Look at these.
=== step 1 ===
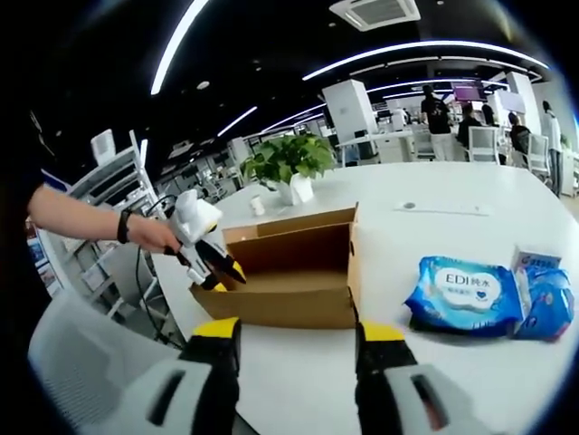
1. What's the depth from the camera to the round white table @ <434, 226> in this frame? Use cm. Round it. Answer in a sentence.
The round white table @ <434, 226> appears at a camera distance of 36 cm.
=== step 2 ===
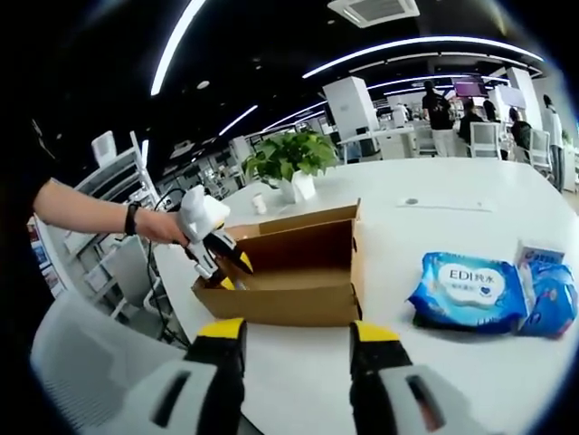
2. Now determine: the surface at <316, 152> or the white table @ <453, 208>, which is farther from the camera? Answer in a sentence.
When the surface at <316, 152> and the white table @ <453, 208> are compared by camera distance, the farther is the surface at <316, 152>.
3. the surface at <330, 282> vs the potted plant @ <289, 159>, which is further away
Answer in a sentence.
Of the pair the surface at <330, 282> and the potted plant @ <289, 159>, the one farther out is the potted plant @ <289, 159>.
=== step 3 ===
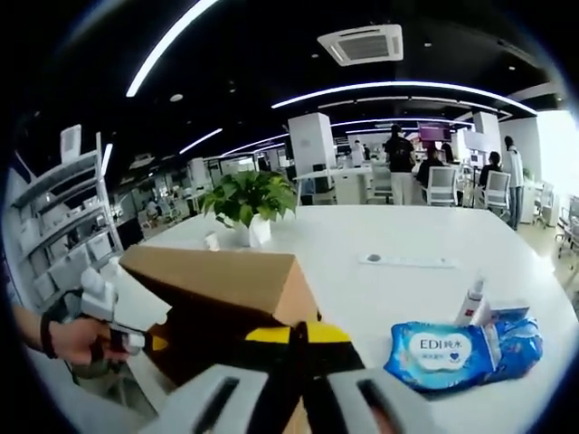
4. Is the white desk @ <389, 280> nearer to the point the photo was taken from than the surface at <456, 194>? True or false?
true
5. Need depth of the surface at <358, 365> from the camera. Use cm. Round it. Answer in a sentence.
The surface at <358, 365> appears at a camera distance of 6 cm.
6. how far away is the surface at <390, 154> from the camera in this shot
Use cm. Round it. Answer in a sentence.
Relative to the camera, the surface at <390, 154> sits at a depth of 234 cm.
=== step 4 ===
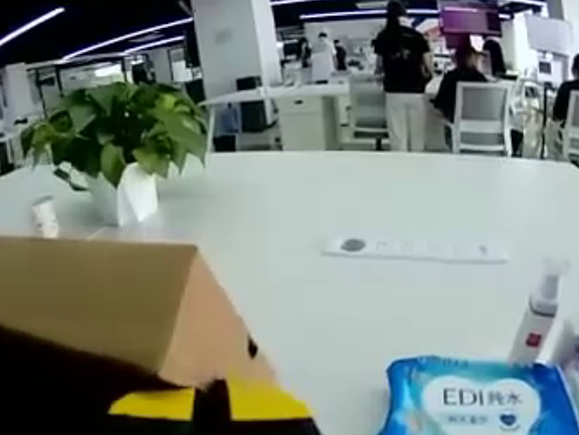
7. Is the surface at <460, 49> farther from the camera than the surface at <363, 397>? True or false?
true
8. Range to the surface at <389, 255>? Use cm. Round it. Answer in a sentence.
The depth of the surface at <389, 255> is 53 cm.
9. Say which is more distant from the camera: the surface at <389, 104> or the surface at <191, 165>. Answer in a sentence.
Of the pair the surface at <389, 104> and the surface at <191, 165>, the one farther out is the surface at <389, 104>.
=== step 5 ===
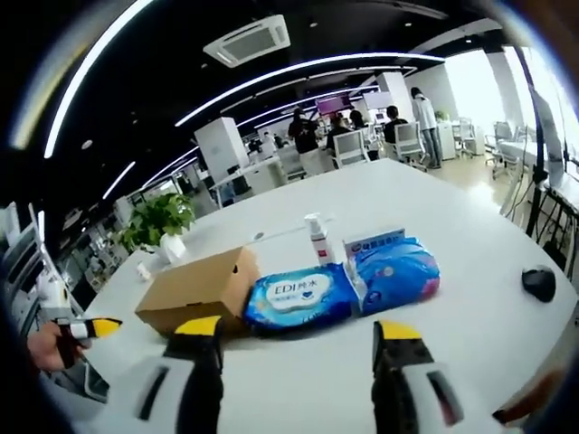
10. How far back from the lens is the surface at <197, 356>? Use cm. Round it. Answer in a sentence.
The surface at <197, 356> is at a depth of 6 cm.
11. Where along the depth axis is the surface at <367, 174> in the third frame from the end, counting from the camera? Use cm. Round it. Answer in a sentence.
The surface at <367, 174> in the third frame from the end has a depth from the camera of 293 cm.
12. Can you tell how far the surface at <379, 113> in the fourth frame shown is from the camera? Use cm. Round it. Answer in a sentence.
From where the picture was taken, the surface at <379, 113> in the fourth frame shown is about 304 cm away.
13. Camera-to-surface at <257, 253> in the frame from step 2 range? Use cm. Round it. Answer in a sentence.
Relative to the camera, the surface at <257, 253> in the frame from step 2 sits at a depth of 42 cm.
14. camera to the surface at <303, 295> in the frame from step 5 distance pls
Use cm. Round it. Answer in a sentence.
The scene depth at the surface at <303, 295> in the frame from step 5 is 29 cm.
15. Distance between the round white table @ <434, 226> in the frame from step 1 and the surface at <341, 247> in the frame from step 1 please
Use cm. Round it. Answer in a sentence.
The segment joining the round white table @ <434, 226> in the frame from step 1 and the surface at <341, 247> in the frame from step 1 has a length of 24 cm.
